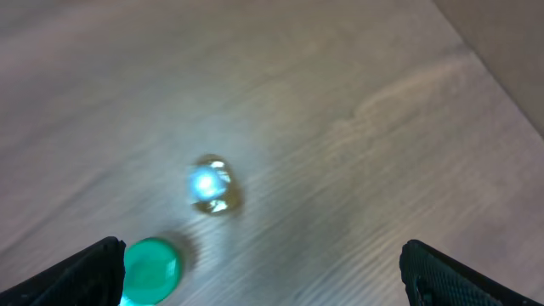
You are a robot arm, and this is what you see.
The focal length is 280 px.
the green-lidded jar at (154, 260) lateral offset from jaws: 0.12 meters left
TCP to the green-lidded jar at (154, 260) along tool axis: 0.14 meters
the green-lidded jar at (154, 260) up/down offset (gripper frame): 0.15 meters down
